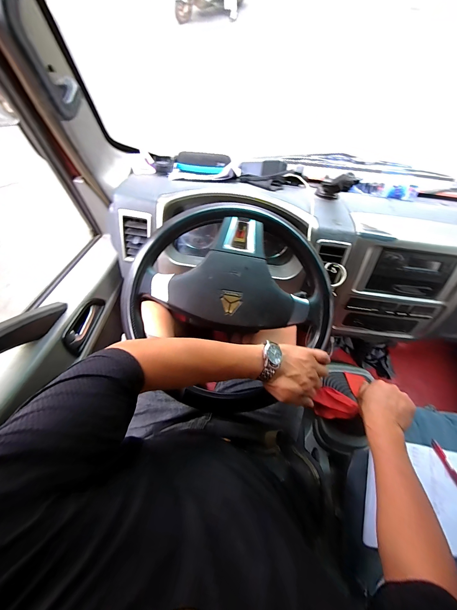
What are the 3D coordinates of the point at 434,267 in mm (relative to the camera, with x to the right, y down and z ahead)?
(496, -89, 616)

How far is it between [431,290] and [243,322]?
505 millimetres

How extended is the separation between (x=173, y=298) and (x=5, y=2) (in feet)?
1.424

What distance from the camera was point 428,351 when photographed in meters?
1.139

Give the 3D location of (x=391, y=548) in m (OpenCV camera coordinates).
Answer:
(0.242, 0.361, 0.380)

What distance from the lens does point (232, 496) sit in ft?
1.096

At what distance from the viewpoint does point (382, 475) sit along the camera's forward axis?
435mm

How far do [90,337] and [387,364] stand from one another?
121.6cm

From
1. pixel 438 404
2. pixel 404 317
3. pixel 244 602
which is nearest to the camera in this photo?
pixel 244 602

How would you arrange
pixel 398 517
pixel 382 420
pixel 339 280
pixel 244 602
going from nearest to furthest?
pixel 244 602, pixel 398 517, pixel 382 420, pixel 339 280

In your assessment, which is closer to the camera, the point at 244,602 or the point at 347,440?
the point at 244,602

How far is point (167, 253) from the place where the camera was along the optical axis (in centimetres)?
63.7

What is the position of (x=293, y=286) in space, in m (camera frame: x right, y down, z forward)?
(0.170, -0.047, 0.663)

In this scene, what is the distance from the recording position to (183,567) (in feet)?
0.710

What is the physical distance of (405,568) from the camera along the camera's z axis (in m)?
0.354

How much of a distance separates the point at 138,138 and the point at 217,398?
4.777 ft

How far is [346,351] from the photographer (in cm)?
117.3

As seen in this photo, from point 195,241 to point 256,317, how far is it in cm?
32.9

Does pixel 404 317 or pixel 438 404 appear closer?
pixel 404 317

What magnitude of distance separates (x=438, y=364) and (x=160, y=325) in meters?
1.192

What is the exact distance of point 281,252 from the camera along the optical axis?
0.732 meters

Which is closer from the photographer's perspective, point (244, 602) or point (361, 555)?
point (244, 602)

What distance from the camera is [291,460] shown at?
51.9 cm
